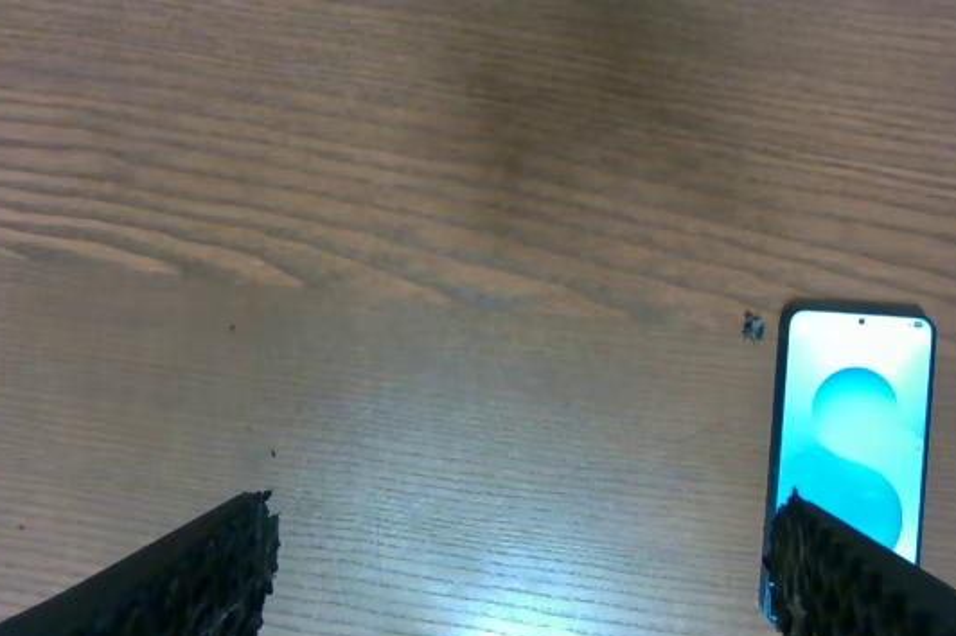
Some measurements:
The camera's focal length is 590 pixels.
[request] How far must I translate sideways so my jaws align with the phone @ column 852, row 441? Use a full sentence.
[reply] The off-center distance of the phone @ column 852, row 441 from the gripper centerline is 15.9 centimetres right.
[request] How far in front of the end effector tip, along its axis, is the phone @ column 852, row 441? Use a full sentence.
[reply] For the fingertips to be even with the phone @ column 852, row 441, the arm must advance 15.9 centimetres.
